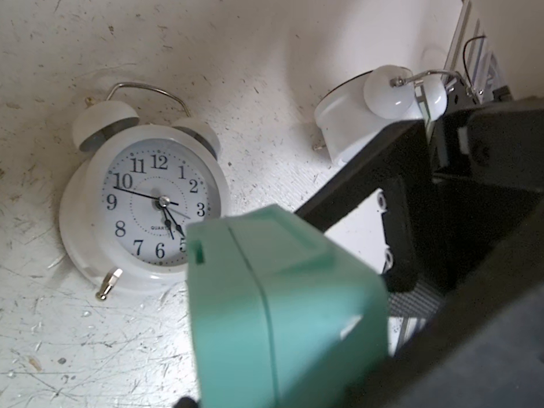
I'd like the distance from the camera to the spot at (44, 15). Report lengths in cm. -> Maybe 23.0 centimetres.
how far past the spot at (71, 15) is the spot at (240, 34), depth-wise
Report lengths in cm. -> By about 7.2 centimetres.
the depth at the spot at (54, 345), in cm? -> 20.8 centimetres or so.
